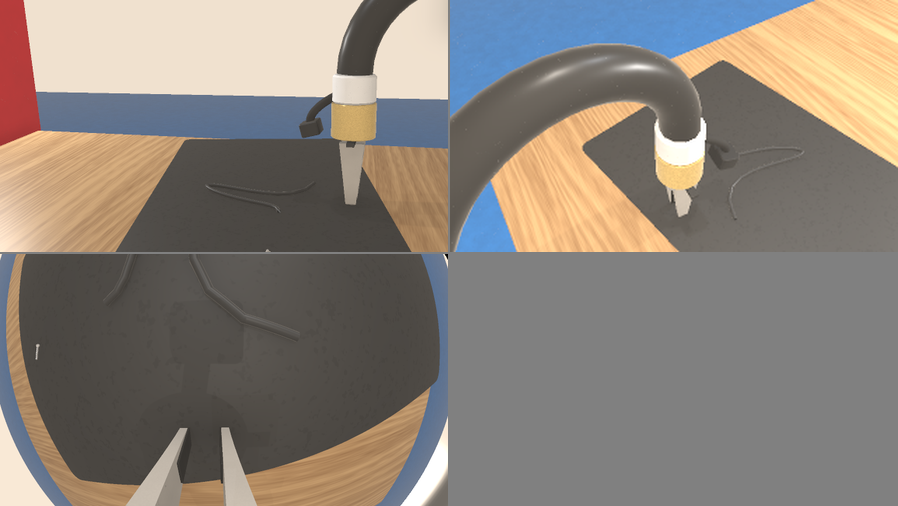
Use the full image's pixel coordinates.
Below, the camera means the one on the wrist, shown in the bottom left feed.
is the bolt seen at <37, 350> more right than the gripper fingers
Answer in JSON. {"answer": false}
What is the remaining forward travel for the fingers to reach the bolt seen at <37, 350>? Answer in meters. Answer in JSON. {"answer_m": 0.009}
